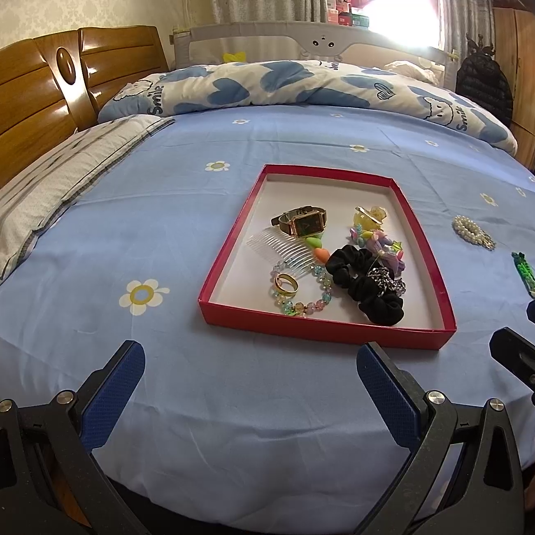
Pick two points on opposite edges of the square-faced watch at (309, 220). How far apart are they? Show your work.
Physical span ≈ 4.9 cm
Endpoints: (280, 228), (326, 216)
Apparent span = √((326 - 280)² + (228 - 216)²) = 48 px
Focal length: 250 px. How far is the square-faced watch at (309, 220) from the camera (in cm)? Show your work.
Distance = focal length × physical span / apparent span = 250 × 4.9 / 48 = 25.5 cm
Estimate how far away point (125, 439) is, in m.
0.137
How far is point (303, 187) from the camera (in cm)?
36.9
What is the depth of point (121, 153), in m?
0.535
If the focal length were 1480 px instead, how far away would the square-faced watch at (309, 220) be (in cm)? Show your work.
Distance = focal length × physical span / apparent span = 1480 × 4.9 / 48 = 151.1 cm
